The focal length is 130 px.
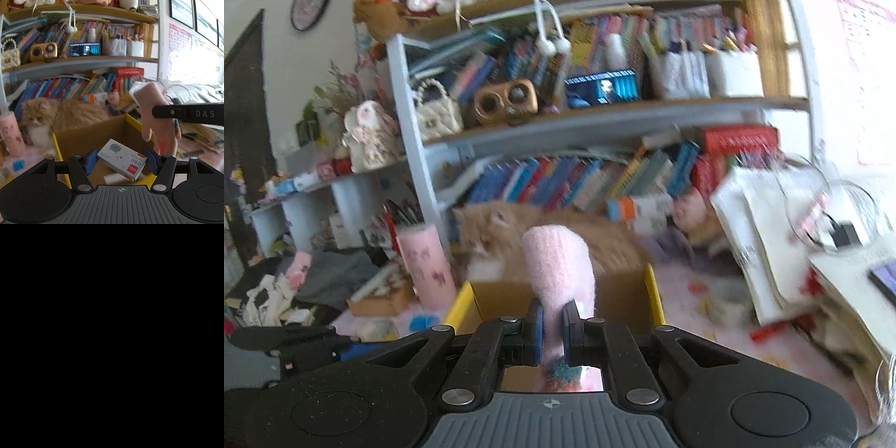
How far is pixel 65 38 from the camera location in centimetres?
56.7

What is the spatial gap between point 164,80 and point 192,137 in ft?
1.49

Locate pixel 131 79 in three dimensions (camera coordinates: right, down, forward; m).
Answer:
(0.132, -0.229, 0.879)

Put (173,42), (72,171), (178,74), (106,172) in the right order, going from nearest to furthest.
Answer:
1. (72,171)
2. (106,172)
3. (173,42)
4. (178,74)

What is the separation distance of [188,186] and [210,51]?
2.47 meters

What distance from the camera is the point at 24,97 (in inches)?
22.22

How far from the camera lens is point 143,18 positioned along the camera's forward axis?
2.146ft

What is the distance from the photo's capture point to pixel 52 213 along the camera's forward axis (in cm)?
3.7

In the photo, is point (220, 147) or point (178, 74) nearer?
point (220, 147)

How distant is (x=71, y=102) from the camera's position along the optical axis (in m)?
0.53

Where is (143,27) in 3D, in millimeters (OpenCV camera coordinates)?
(194, -564, 703)

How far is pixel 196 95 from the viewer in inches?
48.23

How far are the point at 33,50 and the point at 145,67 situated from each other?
2.715 feet

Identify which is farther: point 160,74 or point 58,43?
point 160,74

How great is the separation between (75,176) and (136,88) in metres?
0.62

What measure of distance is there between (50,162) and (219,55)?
3115 millimetres

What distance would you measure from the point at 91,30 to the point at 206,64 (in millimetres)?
1983

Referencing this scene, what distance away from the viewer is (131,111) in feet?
2.42

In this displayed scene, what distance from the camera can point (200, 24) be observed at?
121.4 cm

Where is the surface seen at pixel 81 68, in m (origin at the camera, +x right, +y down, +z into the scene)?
(-0.200, -0.287, 0.796)

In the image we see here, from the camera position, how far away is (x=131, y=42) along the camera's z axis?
637 mm

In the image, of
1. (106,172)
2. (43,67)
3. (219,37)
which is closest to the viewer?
(106,172)

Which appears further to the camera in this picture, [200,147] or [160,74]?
[160,74]
